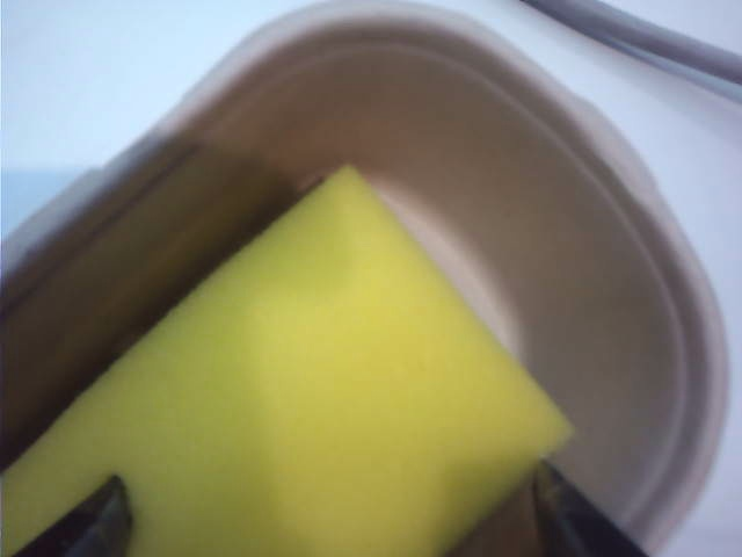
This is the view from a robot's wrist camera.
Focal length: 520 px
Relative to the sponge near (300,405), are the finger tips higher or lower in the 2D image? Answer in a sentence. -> In the 2D image, the finger tips appear lower than the sponge near (300,405).
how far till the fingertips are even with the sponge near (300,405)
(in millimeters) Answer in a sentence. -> Moving straight along its axis, the tool tip reaches the level of the sponge near (300,405) after 10 mm.
